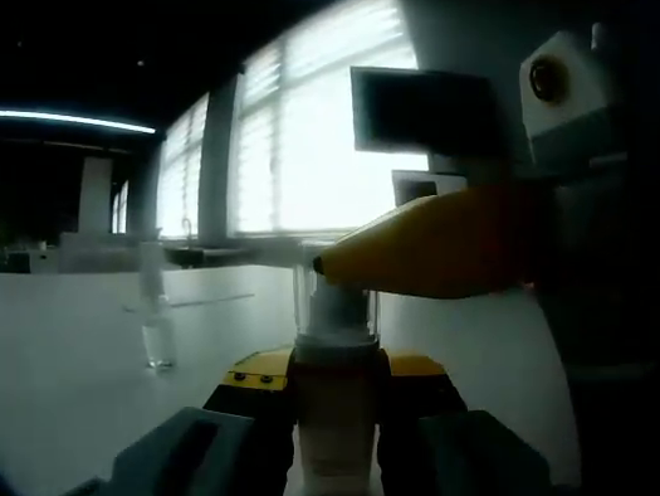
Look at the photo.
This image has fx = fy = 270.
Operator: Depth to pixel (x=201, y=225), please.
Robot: ~103.3 inches
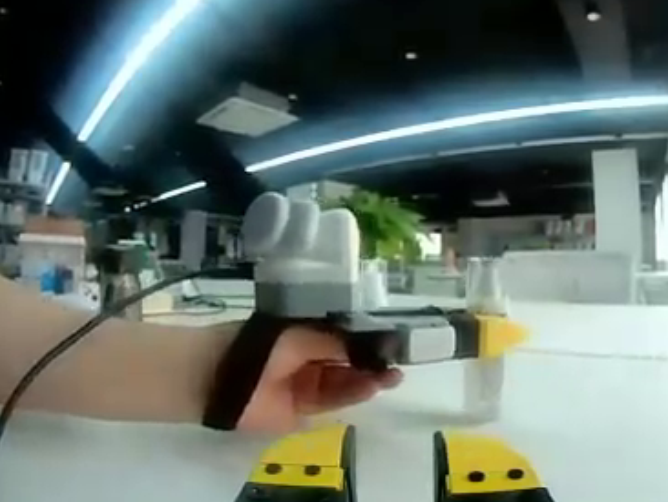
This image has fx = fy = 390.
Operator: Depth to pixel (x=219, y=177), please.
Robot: ~216.0 inches
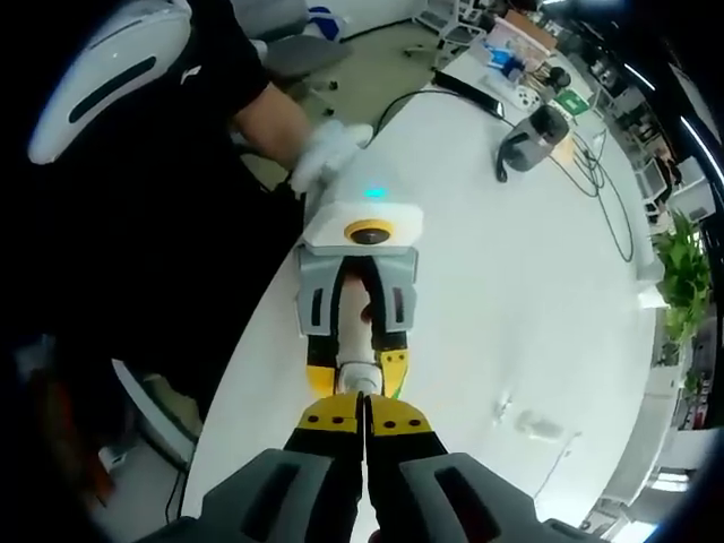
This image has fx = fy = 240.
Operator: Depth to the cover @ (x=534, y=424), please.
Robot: ~7.4 inches
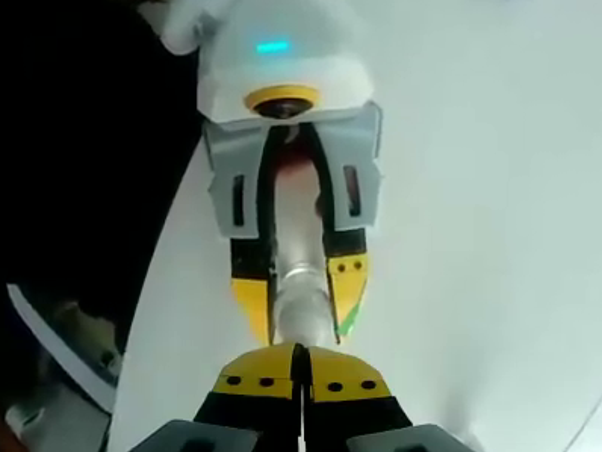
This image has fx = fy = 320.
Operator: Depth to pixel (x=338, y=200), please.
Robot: ~6.5 inches
